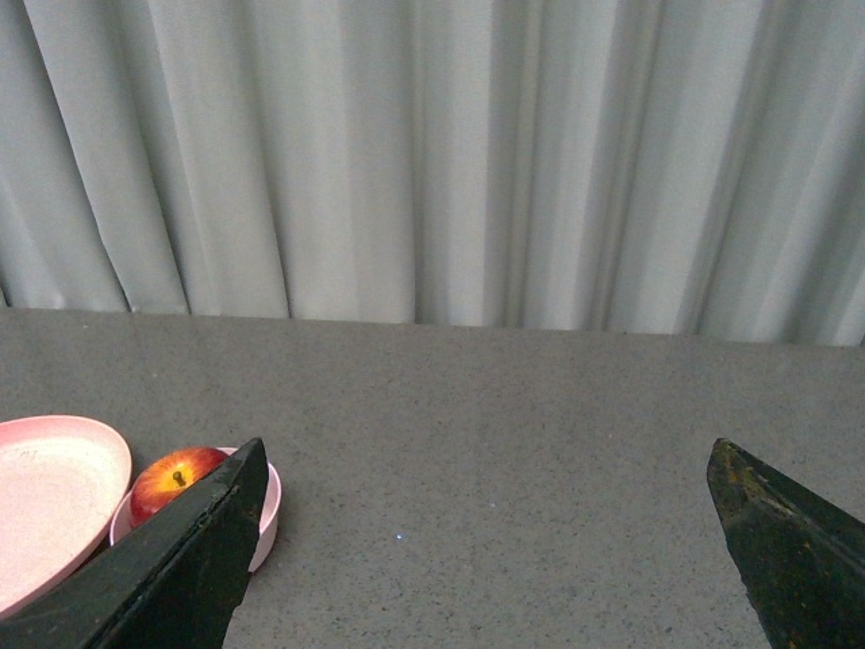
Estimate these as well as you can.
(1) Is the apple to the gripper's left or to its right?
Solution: left
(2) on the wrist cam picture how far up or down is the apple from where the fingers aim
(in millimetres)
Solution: down by 204
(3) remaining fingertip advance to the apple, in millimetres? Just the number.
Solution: 197
